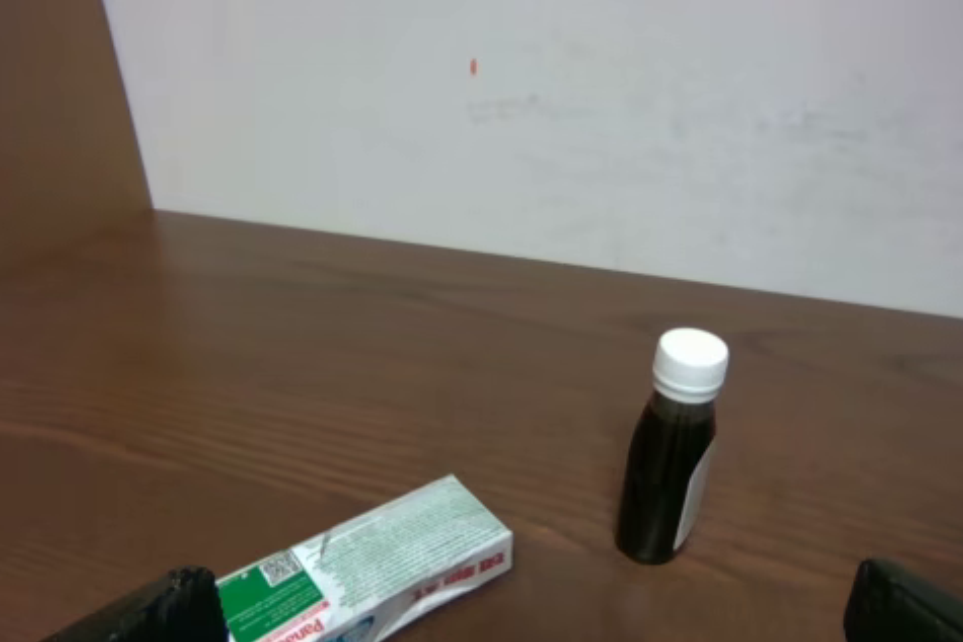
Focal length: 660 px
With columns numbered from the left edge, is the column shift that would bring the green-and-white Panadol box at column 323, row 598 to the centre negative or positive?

positive

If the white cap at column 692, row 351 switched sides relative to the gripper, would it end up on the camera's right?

no

